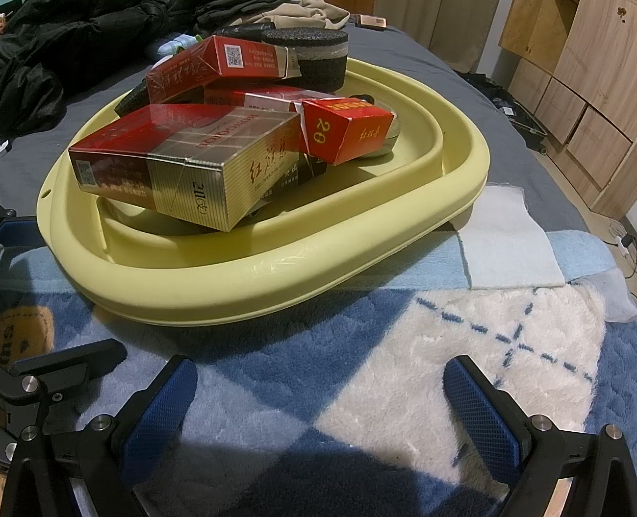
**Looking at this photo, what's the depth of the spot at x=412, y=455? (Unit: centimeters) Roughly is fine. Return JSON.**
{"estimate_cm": 8}

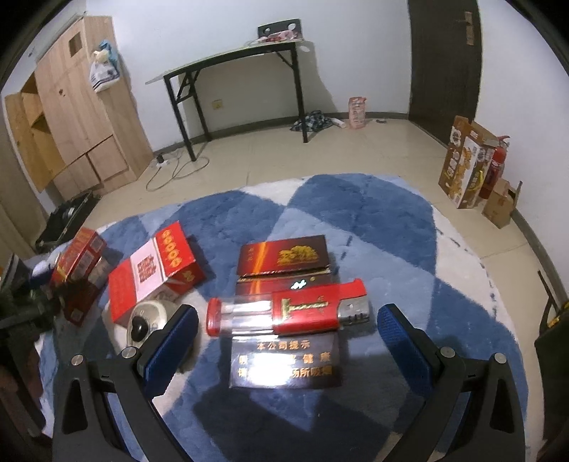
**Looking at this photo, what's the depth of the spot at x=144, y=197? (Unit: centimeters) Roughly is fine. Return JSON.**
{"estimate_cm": 128}

